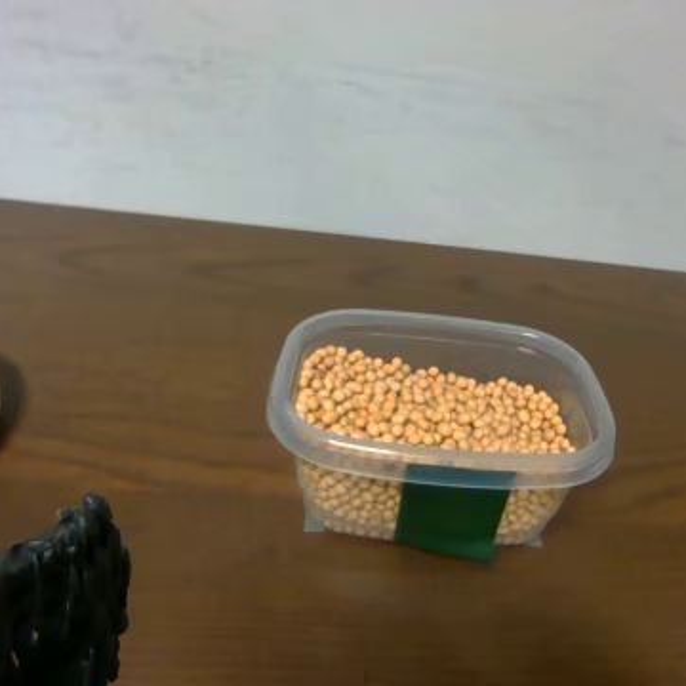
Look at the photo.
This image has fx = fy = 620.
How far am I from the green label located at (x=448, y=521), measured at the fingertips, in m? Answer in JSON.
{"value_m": 0.188}
